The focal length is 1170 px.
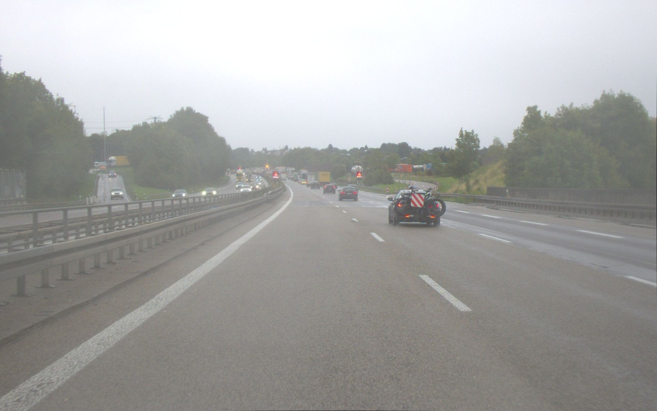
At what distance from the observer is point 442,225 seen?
4391 cm

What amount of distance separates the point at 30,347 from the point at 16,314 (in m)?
2.24

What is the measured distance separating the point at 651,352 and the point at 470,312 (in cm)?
390

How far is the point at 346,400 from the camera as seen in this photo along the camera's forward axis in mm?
8600

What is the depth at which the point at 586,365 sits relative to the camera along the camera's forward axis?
35.1 feet

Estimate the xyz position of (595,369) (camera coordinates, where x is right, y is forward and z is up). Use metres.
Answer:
(2.40, 10.46, -1.49)

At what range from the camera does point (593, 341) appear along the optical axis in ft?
40.8

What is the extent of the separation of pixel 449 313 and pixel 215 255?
1283 cm

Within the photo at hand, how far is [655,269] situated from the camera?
2344cm

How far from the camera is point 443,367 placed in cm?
1033

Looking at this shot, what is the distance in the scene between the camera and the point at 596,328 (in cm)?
1354

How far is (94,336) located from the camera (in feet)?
39.8

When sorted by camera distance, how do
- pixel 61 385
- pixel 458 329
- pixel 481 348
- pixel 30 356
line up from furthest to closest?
pixel 458 329, pixel 481 348, pixel 30 356, pixel 61 385

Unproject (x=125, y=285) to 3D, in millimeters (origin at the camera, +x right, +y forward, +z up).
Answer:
(-3107, 18104, -1281)

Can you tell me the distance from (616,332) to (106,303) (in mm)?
6610

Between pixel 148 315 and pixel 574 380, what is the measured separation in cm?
637

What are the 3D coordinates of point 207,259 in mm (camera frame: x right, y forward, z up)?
(-2594, 25695, -1271)

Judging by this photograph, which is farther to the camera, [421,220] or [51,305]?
[421,220]

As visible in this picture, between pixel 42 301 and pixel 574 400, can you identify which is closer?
pixel 574 400

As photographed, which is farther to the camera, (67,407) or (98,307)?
(98,307)

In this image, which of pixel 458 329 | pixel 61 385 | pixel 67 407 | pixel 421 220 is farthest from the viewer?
pixel 421 220

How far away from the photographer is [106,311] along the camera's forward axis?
48.8ft

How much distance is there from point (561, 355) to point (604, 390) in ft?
6.39
